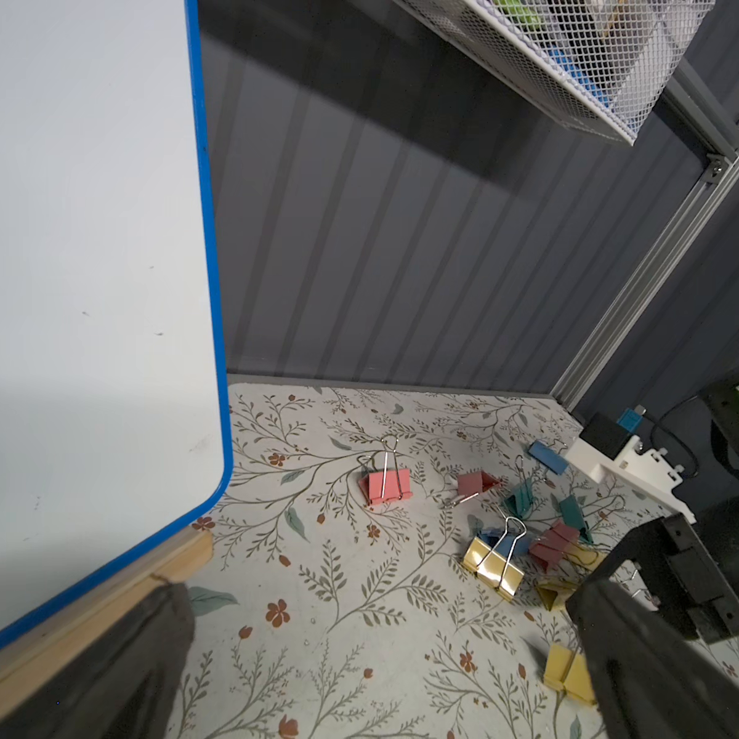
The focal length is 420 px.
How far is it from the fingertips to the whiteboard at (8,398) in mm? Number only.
136
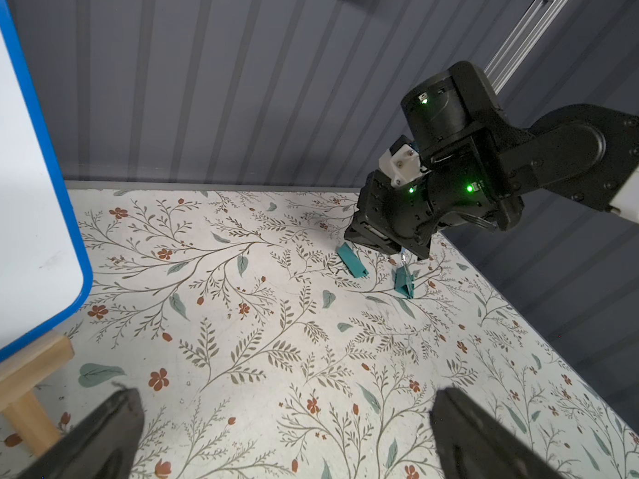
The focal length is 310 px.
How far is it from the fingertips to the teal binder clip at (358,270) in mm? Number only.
371
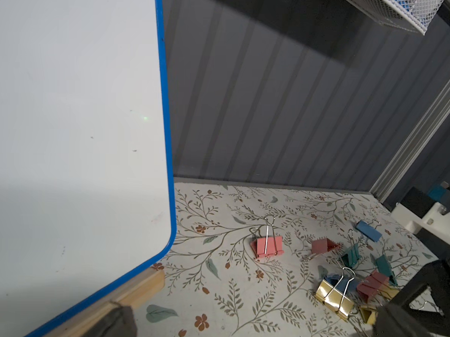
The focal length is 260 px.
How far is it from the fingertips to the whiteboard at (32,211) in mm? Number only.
130
